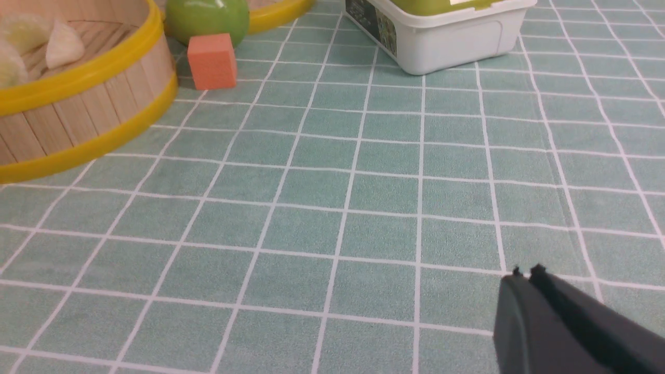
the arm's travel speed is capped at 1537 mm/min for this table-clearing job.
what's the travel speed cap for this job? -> the cap is 1537 mm/min.
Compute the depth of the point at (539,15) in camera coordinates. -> 21 inches
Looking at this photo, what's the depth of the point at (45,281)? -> 11 inches
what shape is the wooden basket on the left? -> round, with low sides
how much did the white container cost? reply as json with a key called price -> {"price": "can't tell from the photo"}
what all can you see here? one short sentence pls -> there's a round wooden basket with yellow edging and pale things in it, a rounded green item, an orange-red block, a white container, a checked cloth and part of a dark gripper.
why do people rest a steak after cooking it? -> resting lets the juices settle so less runs out when you cut it.
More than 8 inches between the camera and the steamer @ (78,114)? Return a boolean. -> true
